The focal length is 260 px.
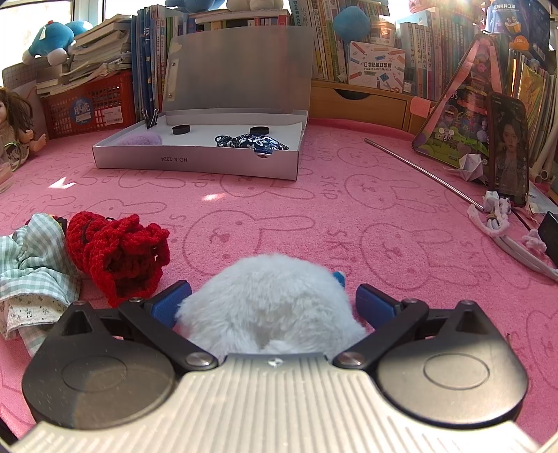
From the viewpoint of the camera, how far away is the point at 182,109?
468mm

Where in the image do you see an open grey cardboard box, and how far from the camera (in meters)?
(195, 160), 0.284 meters

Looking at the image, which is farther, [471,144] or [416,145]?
[416,145]

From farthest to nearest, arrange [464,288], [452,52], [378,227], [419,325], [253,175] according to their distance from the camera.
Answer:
[452,52] → [253,175] → [378,227] → [464,288] → [419,325]

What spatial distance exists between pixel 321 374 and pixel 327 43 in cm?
60.0

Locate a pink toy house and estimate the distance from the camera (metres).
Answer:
[460, 115], 0.323 metres

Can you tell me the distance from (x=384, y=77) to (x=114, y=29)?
604mm

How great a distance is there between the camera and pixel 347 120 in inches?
18.82

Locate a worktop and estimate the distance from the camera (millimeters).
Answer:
(348, 216), 232 millimeters

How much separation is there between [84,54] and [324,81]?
0.603 m

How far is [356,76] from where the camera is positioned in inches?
17.49

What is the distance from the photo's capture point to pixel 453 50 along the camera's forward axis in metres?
0.379

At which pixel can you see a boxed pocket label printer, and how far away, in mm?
(377, 66), 423 mm

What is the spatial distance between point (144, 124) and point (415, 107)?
19.80 inches

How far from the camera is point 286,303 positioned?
0.320 ft

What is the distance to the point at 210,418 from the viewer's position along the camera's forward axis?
3.7 cm

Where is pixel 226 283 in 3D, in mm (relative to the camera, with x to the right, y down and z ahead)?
(-21, 26, 105)

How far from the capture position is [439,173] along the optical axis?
1.095 ft

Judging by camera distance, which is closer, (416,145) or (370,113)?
(416,145)

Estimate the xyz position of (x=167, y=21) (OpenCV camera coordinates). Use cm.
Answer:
(-24.7, -45.4, 41.4)

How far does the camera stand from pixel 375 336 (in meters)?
0.067
